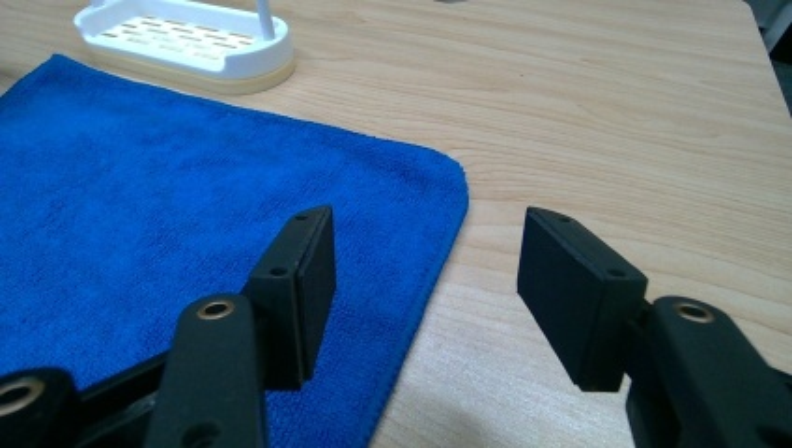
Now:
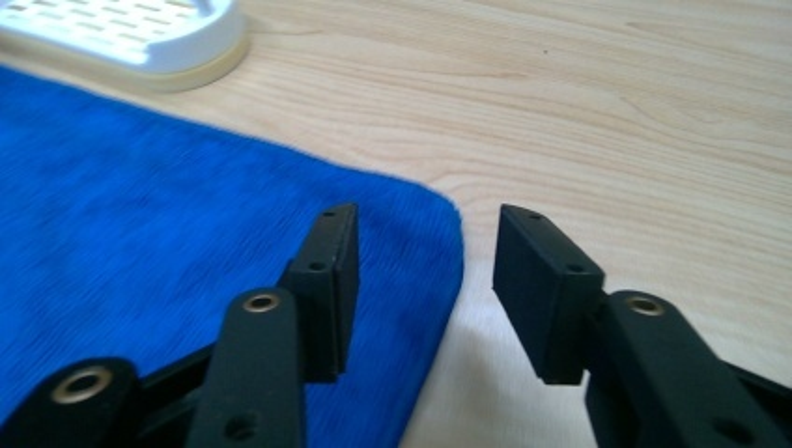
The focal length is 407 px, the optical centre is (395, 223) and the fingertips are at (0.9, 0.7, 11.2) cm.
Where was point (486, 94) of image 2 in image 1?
[479, 100]
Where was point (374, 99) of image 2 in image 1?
[394, 102]
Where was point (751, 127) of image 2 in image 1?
[670, 124]
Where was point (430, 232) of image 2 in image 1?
[444, 177]
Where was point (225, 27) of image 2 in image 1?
[282, 48]
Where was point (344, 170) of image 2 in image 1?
[378, 140]
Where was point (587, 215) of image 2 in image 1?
[554, 174]
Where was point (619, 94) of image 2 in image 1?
[576, 102]
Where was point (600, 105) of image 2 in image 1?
[562, 109]
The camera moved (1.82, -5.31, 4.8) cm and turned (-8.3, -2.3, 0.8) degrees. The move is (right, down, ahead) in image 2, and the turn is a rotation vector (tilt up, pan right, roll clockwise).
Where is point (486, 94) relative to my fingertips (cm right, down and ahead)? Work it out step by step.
Match in image 1: (479, 100)
Lens distortion: small
Corrected for the turn = (479, 100) rotated by (8.3, 2.3, -0.8) degrees = (499, 29)
Parallax in y = 29 − 94 = -65 px
Pixels from centre = 29 − 223 = -194 px
Depth = (focal length × move down − pixels from centre × move ahead) ÷ parallax = (407 × (-5.31) − (-194) × 4.8) ÷ (-65) = (-2161.17 − (-931.2)) ÷ (-65) = -1229.97 ÷ (-65) = 18.9 cm
Right of the camera = (x − centre x) × depth ÷ focal length = (486 − 395) × 18.9 ÷ 407 = 4.2 cm
Down from the camera = (y − centre y) × depth ÷ focal length = (94 − 223) × 18.9 ÷ 407 = -6.0 cm
Offset = (right, down, depth) − fingertips = (4.2, -6.0, 18.9) − (0.9, 0.7, 11.2) = (3.3, -6.7, 7.7) cm
Would the fingertips close on that exact spot? no
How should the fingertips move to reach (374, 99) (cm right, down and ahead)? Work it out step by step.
Match in image 1: (394, 102)
Lens distortion: small
Corrected for the turn = (394, 102) rotated by (8.3, 2.3, -0.8) degrees = (409, 34)
Parallax in y = 34 − 99 = -65 px
Pixels from centre = 34 − 223 = -189 px
Depth = (focal length × move down − pixels from centre × move ahead) ÷ parallax = (407 × (-5.31) − (-189) × 4.8) ÷ (-65) = (-2161.17 − (-907.2)) ÷ (-65) = -1253.97 ÷ (-65) = 19.3 cm
Right of the camera = (x − centre x) × depth ÷ focal length = (374 − 395) × 19.3 ÷ 407 = -1.0 cm
Down from the camera = (y − centre y) × depth ÷ focal length = (99 − 223) × 19.3 ÷ 407 = -5.9 cm
Offset = (right, down, depth) − fingertips = (-1.0, -5.9, 19.3) − (0.9, 0.7, 11.2) = (-1.9, -6.6, 8.1) cm
Would the fingertips close on that exact spot? no
